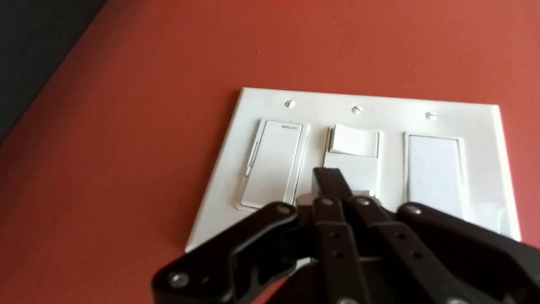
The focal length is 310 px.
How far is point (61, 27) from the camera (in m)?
0.236
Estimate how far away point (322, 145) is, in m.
0.183
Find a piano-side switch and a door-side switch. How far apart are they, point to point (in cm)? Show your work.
Piano-side switch: at (272, 164), depth ≈ 18.2 cm
Door-side switch: at (437, 173), depth ≈ 16.2 cm
Offset in the image plane ≈ 8.6 cm
Depth offset = 18.2 - 16.2 = 2.0 cm
Total distance = sqrt(offset in the image plane^2 + depth offset^2) = sqrt(8.6^2 + 2.0^2) = 8.8 cm
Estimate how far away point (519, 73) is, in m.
0.200
